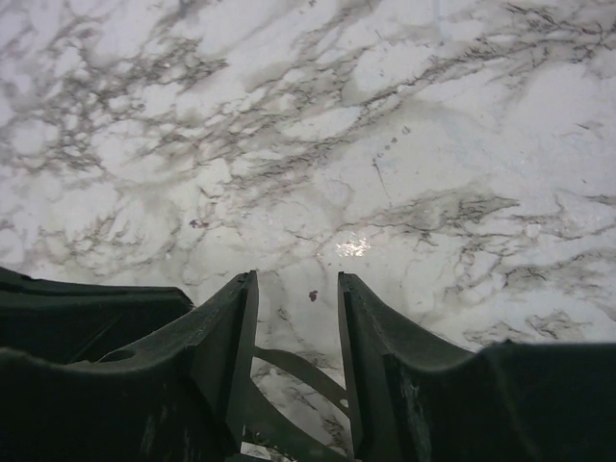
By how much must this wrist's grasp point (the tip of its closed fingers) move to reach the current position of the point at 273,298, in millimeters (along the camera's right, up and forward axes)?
(-27, -38, 186)

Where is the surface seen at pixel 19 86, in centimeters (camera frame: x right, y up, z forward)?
(-44.4, 22.5, 56.9)

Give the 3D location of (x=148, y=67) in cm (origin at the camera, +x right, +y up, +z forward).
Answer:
(-19.4, 19.8, 44.7)

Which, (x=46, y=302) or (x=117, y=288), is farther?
(x=117, y=288)

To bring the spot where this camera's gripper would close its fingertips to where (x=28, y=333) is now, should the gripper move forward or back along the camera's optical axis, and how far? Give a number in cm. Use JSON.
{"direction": "forward", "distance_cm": 2.6}

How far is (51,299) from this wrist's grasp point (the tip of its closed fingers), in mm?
127

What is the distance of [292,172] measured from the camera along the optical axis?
344mm

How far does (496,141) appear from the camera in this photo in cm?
27.4

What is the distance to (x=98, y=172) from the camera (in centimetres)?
46.2

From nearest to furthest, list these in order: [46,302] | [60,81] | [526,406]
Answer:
1. [526,406]
2. [46,302]
3. [60,81]

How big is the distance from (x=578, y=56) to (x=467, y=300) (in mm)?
186

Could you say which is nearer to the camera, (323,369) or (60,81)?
(323,369)

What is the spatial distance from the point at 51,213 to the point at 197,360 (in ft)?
1.73

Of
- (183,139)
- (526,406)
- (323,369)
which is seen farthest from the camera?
(183,139)

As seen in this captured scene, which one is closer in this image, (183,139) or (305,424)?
(305,424)

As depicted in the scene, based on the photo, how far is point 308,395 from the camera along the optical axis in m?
0.31

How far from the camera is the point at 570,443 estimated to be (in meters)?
0.03

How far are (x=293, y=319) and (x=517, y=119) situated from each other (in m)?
0.23

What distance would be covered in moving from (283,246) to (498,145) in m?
0.19

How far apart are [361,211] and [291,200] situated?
6.7cm

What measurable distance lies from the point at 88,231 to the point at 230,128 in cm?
22.9

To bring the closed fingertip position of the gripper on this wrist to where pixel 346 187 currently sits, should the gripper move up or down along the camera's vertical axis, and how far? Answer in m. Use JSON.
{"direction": "up", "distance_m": 0.059}

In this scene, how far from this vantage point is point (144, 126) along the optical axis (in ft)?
1.43

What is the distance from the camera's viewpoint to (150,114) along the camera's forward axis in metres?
0.43

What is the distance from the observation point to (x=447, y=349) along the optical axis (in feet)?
0.24

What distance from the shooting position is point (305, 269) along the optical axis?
326 millimetres

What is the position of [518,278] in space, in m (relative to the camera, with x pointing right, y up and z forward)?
(0.142, -0.031, 0.257)
